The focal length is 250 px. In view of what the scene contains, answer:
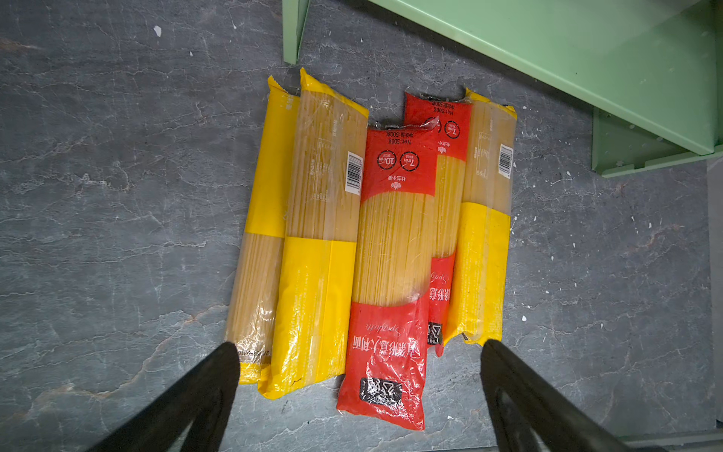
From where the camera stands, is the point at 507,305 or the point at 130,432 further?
the point at 507,305

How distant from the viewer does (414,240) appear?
0.875ft

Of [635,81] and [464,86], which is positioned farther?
[464,86]

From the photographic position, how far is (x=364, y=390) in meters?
0.24

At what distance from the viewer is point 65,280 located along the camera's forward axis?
21.8 cm

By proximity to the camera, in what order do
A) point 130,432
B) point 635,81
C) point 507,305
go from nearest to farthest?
1. point 130,432
2. point 635,81
3. point 507,305

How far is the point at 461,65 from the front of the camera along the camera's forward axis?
357mm

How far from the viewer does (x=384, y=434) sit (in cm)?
28.1

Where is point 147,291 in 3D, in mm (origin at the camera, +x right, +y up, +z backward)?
(-197, -64, -233)

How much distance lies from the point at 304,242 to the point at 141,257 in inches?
6.08

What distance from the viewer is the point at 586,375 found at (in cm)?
37.2

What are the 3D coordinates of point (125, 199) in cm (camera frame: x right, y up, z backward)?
(-21.8, 1.5, -23.4)

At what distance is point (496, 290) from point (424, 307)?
0.10 m

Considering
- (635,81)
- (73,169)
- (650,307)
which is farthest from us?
(650,307)

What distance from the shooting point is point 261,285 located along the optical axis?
0.23m

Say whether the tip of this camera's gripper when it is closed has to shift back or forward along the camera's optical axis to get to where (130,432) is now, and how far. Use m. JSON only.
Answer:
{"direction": "back", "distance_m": 0.037}

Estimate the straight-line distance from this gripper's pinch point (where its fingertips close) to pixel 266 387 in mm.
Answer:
163

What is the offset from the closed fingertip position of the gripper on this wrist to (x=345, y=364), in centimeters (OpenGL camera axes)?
(-1.6, -9.0, -16.1)

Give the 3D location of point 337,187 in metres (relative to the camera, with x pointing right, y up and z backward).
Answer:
(-0.022, 0.027, -0.244)

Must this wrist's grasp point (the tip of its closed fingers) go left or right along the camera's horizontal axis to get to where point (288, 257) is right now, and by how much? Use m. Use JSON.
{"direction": "left", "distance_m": 0.063}

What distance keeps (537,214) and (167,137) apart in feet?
1.54

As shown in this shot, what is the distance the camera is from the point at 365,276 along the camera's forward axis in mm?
261

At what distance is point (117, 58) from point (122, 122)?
0.06 metres

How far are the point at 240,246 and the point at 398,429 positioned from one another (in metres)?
0.26

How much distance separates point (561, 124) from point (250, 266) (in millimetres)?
488

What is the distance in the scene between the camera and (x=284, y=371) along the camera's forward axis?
0.21 m

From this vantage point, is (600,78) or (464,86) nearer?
(600,78)
